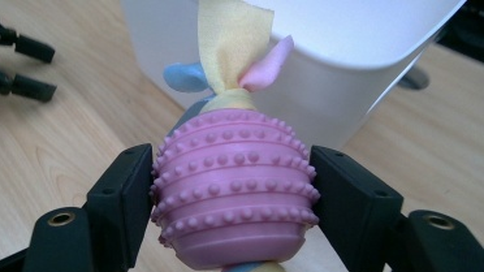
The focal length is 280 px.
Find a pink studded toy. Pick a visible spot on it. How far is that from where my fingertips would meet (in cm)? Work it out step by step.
Where the fingertips would meet: at (230, 172), depth ≈ 11.2 cm
Pink studded toy: at (236, 195), depth ≈ 7.5 cm
Forward = object depth - fingertip depth = 7.5 - 11.2 = -3.7 cm
Right of the fingertips ≈ -0.1 cm
Down from the fingertips ≈ 0.4 cm
Straight-line distance = √(forward² + right² + down²) = √((-3.7)² + (-0.1)² + 0.4²) = 3.7 cm
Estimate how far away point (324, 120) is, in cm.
17.5
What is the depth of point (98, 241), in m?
0.07
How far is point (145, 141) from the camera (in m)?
0.30
